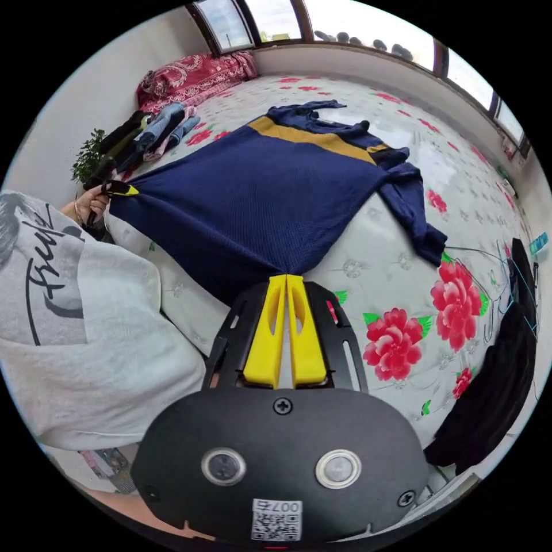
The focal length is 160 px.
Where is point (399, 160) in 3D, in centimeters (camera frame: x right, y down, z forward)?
(30.7, -30.2, 25.9)

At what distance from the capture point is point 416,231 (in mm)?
236

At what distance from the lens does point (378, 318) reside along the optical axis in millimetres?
230

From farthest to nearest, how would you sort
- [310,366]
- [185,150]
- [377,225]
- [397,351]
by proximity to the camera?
[185,150], [377,225], [397,351], [310,366]

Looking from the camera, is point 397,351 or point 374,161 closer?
point 397,351

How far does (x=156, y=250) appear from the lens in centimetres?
33.1

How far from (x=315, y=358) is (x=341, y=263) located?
0.748ft

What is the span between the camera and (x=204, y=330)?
0.886ft

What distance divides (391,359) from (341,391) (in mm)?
253

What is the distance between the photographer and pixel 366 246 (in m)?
0.26

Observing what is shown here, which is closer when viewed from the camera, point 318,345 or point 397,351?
point 318,345

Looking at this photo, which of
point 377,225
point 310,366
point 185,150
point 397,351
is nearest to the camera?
point 310,366

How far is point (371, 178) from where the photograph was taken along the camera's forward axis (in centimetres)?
27.6

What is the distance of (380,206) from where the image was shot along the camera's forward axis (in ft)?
0.90

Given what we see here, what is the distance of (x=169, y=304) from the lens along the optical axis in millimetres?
291

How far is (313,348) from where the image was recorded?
0.223ft

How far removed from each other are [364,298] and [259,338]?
0.23 metres

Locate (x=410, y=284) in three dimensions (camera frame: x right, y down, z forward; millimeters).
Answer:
(242, 5, 231)

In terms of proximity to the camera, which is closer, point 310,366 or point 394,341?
point 310,366

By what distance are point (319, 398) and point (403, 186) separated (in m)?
0.46

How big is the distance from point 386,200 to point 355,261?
0.564ft

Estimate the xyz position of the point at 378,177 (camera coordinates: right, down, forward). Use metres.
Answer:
(0.227, -0.233, 0.274)

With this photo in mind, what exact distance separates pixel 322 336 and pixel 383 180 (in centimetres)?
39.4
